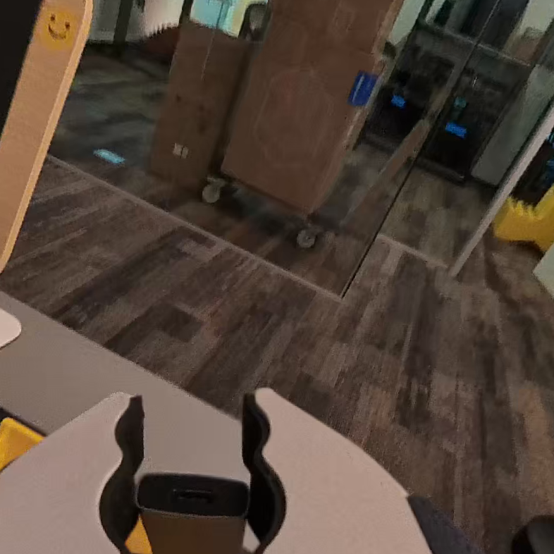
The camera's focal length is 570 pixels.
The distance from the camera to pixel column 185, row 142 minus the distance to pixel column 82, row 294 comes out to 1.36 metres.
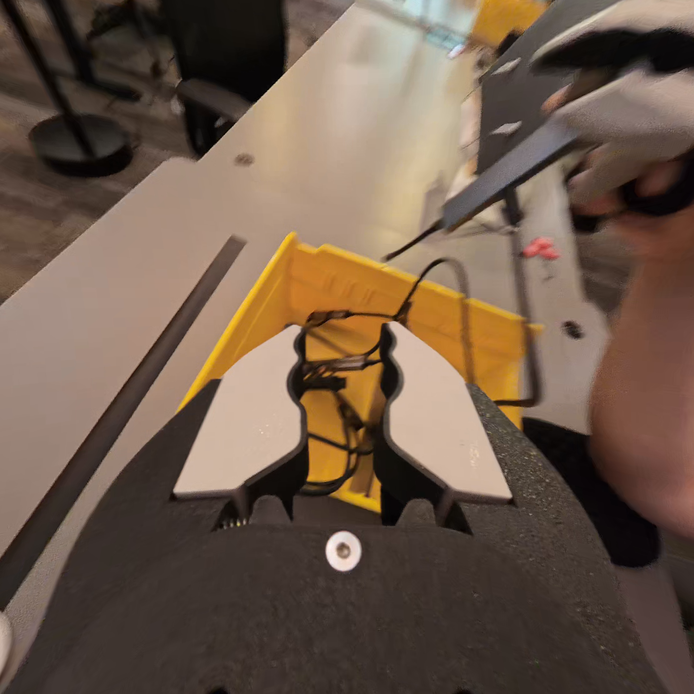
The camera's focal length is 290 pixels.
The distance from the camera to pixel column 534, row 181 minus the distance to pixel column 240, row 285 comes out to 0.36 metres.
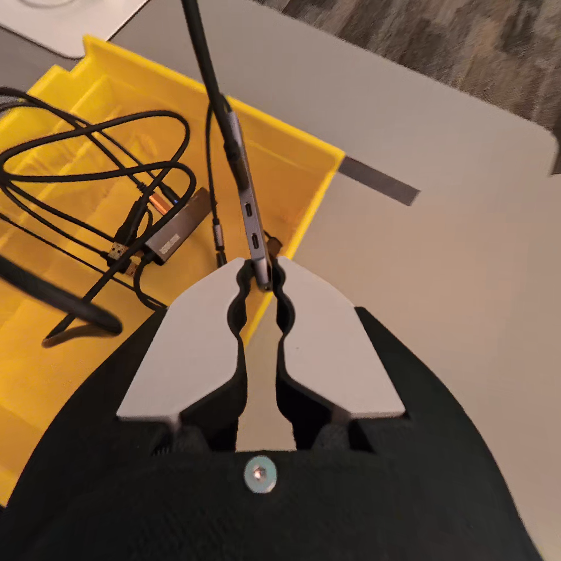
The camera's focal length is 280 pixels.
The distance from the camera to pixel column 49, row 390 minus the distance to pixel column 305, row 139 comes out to 0.03 metres.
